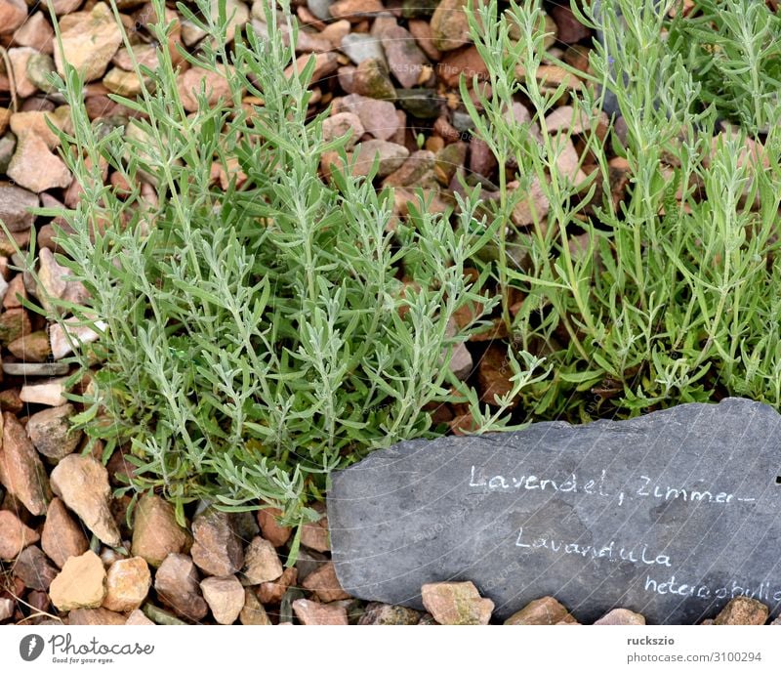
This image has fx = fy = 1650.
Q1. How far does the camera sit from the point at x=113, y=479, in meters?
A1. Around 0.980 m.

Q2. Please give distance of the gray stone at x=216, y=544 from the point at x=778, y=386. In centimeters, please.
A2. 33.3 cm or so.

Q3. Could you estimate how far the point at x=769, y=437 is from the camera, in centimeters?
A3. 92.9 cm or so.

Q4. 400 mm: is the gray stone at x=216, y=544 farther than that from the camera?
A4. Yes.

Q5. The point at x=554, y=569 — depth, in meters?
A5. 0.946 m.

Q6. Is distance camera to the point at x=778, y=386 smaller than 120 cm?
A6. Yes.

